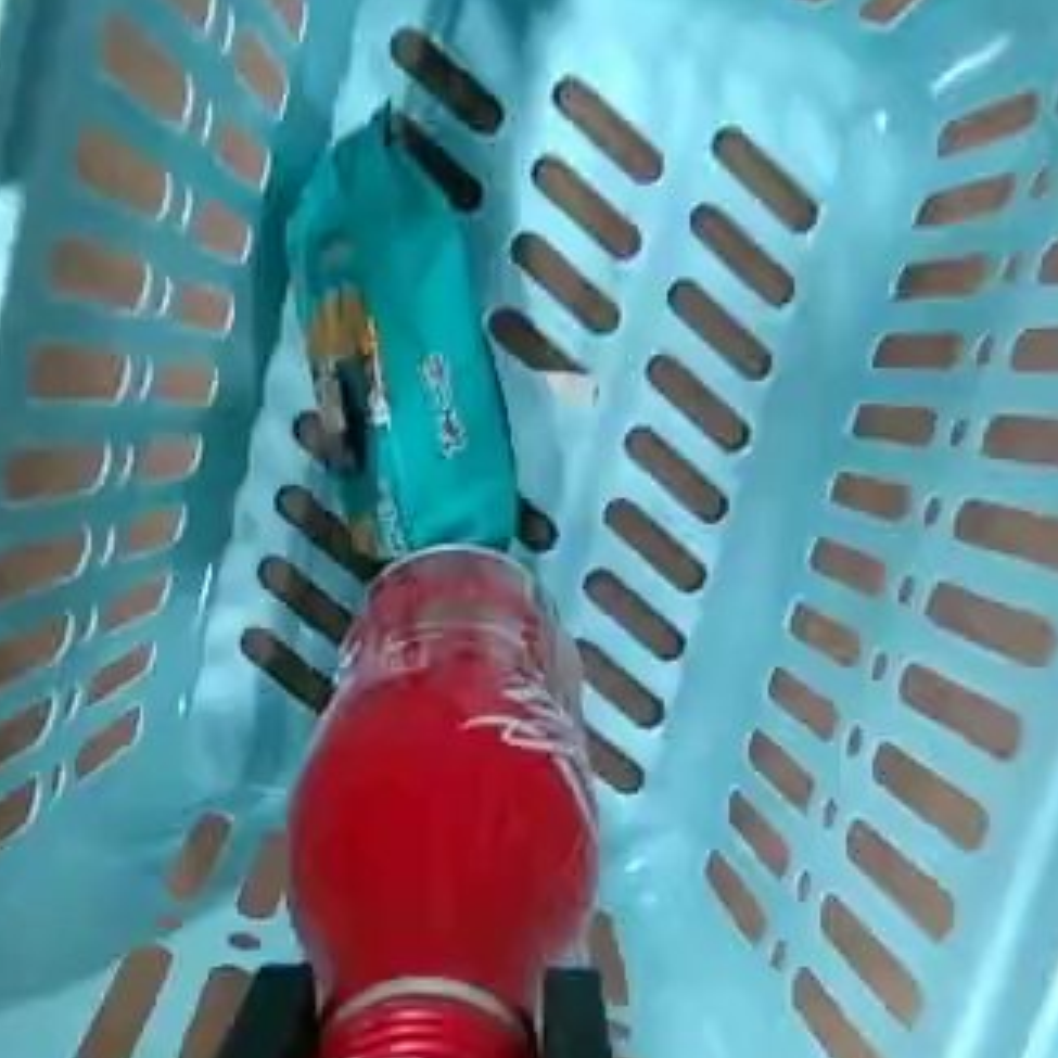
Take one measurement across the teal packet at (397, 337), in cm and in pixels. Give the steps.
True size ≈ 4.8 cm
Edges: (306, 355), (479, 321)
Size in pixels = sqrt((479 - 306)^2 + (355 - 321)^2) = 176 px
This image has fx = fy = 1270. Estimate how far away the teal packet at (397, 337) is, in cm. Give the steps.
Distance = focal length * true size / size in pixels = 1270 * 4.8 / 176 = 34.6 cm
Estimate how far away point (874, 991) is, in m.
0.268
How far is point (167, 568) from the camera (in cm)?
34.4
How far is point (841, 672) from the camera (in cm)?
32.0
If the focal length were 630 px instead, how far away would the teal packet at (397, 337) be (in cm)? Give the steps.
Distance = focal length * true size / size in pixels = 630 * 4.8 / 176 = 17.2 cm
